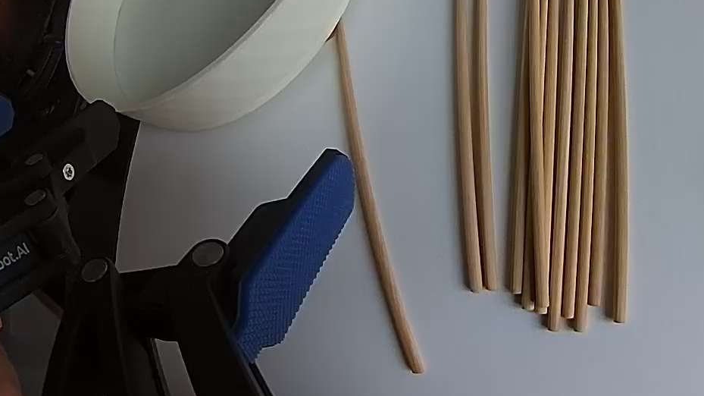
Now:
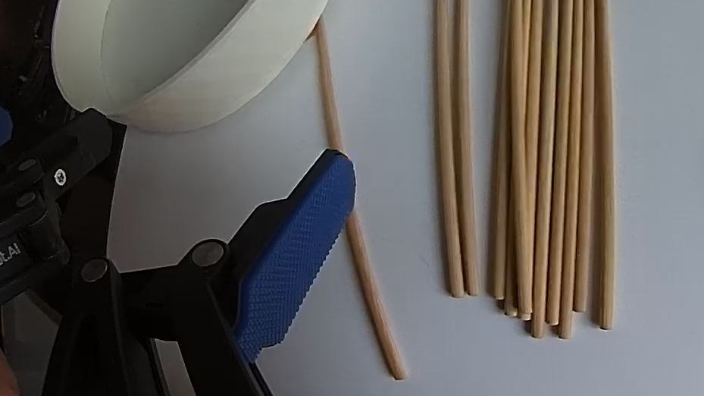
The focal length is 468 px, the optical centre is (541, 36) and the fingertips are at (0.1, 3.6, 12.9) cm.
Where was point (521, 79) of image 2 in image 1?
[539, 82]
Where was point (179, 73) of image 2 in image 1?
[202, 72]
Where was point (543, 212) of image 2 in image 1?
[560, 210]
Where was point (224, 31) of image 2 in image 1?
[248, 32]
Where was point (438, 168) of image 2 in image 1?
[458, 167]
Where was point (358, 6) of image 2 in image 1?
[378, 9]
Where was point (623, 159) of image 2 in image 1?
[635, 160]
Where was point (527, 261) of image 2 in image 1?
[544, 257]
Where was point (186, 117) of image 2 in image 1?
[204, 115]
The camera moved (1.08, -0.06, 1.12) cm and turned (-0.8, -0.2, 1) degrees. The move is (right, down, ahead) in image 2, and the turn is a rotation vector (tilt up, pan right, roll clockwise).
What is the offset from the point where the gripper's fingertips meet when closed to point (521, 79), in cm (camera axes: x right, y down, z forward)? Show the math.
Same point in image 1: (539, 82)
Lens distortion: small
Without the rotation = (539, 82) rotated by (0.8, 0.2, -1) degrees = (541, 75)
Disparity in x = 541 - 521 = 20 px
Pixels from centre = 541 - 541 = 0 px
Depth = (focal length * move right - pixels from centre * move ahead) / disparity = (468 * 1.08 - 0 * 1.12) / 20 = (505.44 - 0) / 20 = 505.44 / 20 = 25.3 cm
Right of the camera = (x - centre x) * depth / focal length = (521 - 541) * 25.3 / 468 = -1.1 cm
Down from the camera = (y - centre y) * depth / focal length = (79 - 36) * 25.3 / 468 = 2.3 cm
From the fingertips = (right, down, depth) - fingertips = (-1.1, 2.3, 25.3) - (0.1, 3.6, 12.9) = (-1.2, -1.3, 12.4) cm
Between the fingers? no
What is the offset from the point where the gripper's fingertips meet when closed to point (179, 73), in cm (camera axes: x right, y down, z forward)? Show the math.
Same point in image 1: (202, 72)
Lens distortion: too large to triangulate
Depth by eye ≈ 18.9 cm
Right of the camera ≈ -18.8 cm
Down from the camera ≈ 1.9 cm
From the fingertips = (right, down, depth) - fingertips = (-18.8, 1.9, 18.9) - (0.1, 3.6, 12.9) = (-18.9, -1.7, 6.0) cm
Between the fingers? no
